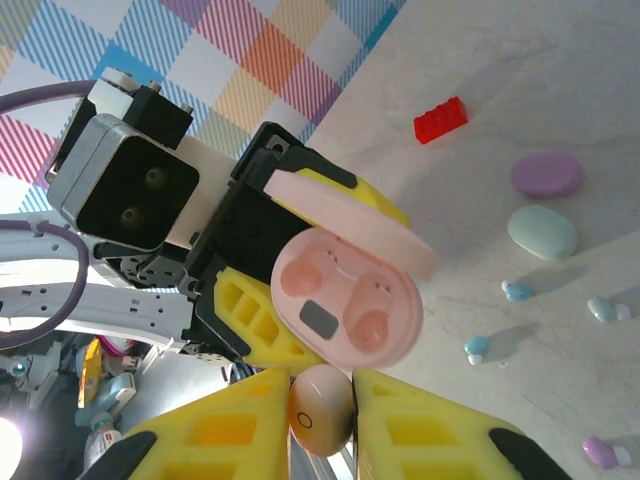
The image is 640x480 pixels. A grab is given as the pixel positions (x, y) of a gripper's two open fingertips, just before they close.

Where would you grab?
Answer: [[432, 106], [448, 145]]

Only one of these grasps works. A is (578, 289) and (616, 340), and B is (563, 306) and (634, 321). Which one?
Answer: A

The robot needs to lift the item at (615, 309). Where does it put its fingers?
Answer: [[580, 327], [632, 286]]

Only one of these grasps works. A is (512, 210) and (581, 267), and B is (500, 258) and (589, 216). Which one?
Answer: A

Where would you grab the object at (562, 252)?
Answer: [[523, 263], [566, 209]]

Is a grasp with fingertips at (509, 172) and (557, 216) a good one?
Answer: No

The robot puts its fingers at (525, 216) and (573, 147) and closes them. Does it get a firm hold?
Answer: No

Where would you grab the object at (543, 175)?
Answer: [[503, 193], [602, 167]]

